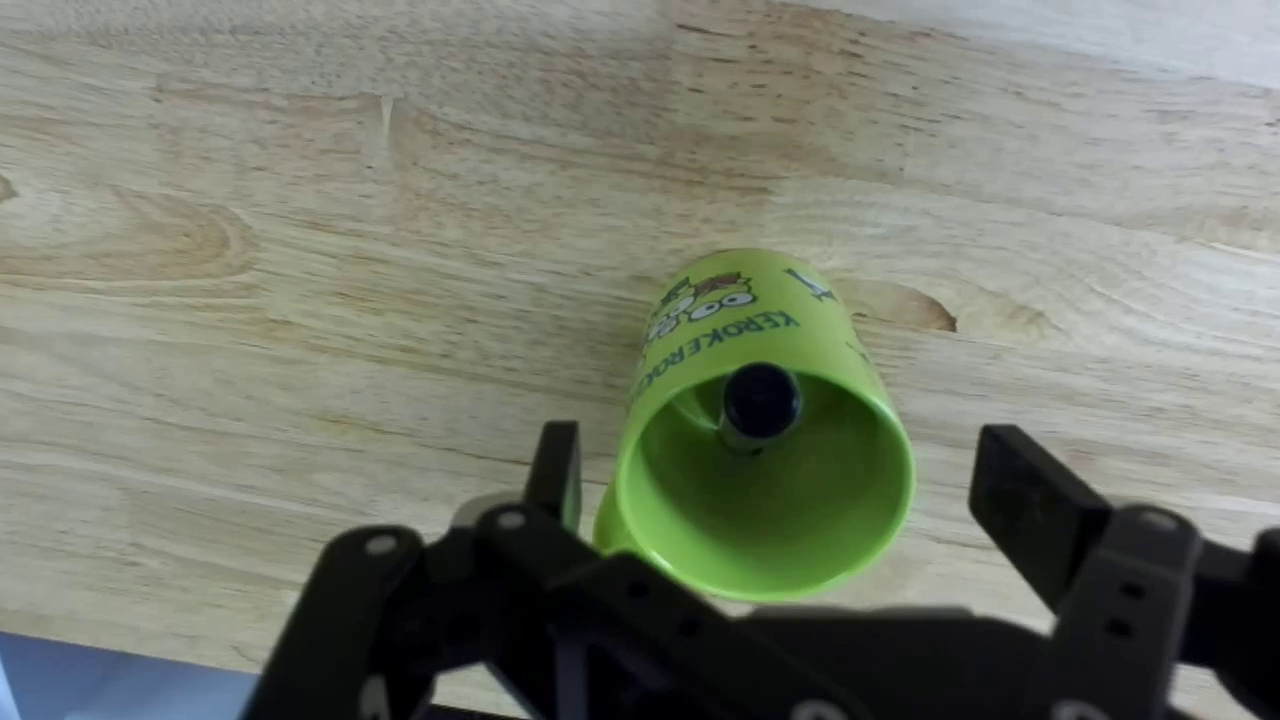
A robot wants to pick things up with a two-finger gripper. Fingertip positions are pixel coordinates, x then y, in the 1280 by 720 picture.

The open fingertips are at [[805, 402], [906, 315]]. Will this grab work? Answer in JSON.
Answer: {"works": true}

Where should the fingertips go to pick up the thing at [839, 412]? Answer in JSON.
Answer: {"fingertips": [[649, 560], [781, 412]]}

